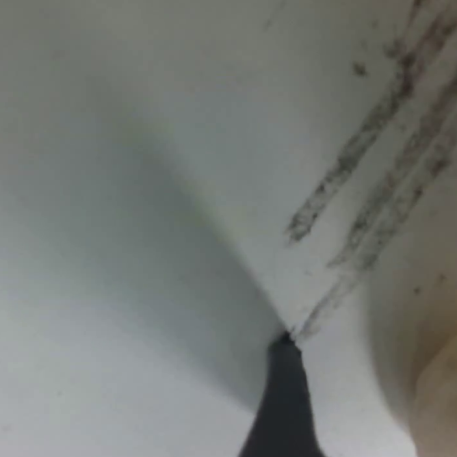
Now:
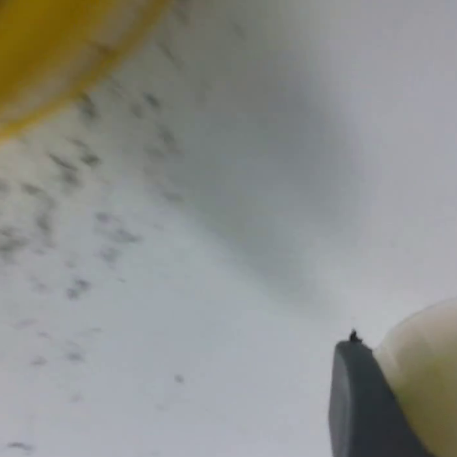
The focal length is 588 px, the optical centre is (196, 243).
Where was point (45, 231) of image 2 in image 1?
out of view
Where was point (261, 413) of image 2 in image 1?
out of view
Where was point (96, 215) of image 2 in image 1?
out of view
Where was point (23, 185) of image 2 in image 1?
out of view
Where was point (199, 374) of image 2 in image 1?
out of view
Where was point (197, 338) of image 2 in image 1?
out of view
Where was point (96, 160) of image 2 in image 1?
out of view
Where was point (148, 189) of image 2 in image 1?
out of view
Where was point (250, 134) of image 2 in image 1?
out of view
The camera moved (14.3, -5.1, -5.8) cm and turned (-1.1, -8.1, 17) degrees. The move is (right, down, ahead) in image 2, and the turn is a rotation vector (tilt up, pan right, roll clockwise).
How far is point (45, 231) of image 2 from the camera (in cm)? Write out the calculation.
Match in image 1: out of view, so can't triangulate
Depth ≈ 15.6 cm
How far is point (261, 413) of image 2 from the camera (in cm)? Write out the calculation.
Match in image 1: out of view, so can't triangulate
Depth ≈ 17.3 cm
